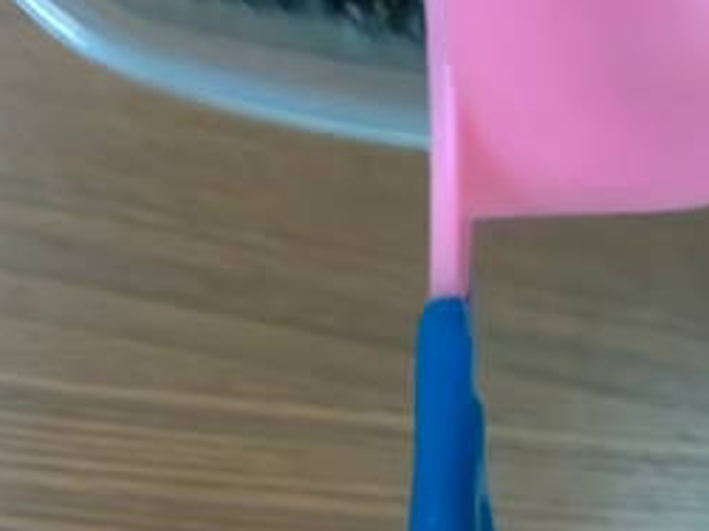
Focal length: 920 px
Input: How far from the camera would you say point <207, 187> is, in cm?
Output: 25.1
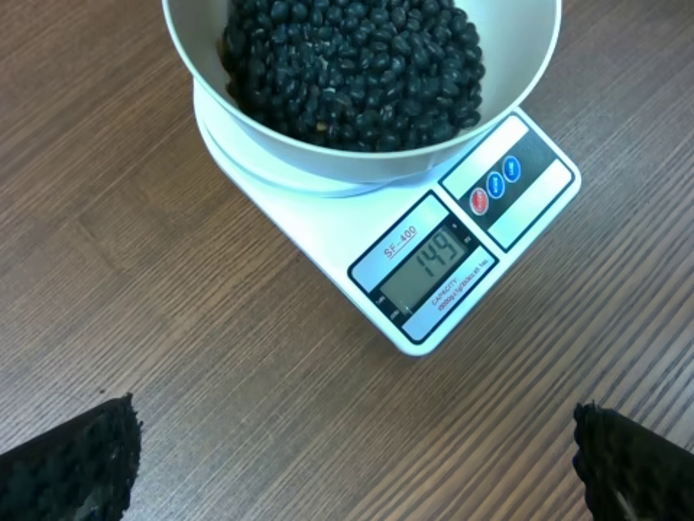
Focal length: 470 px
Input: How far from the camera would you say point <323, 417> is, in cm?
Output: 25.2
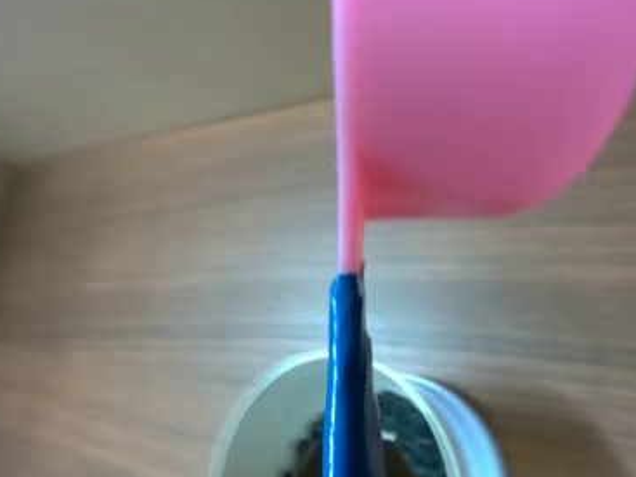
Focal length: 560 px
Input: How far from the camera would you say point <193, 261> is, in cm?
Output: 59.3
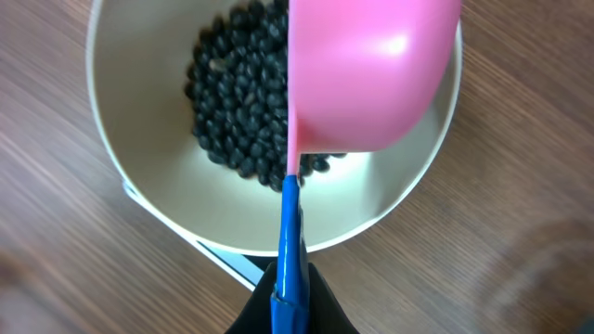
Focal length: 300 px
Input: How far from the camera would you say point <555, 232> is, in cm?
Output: 21.3
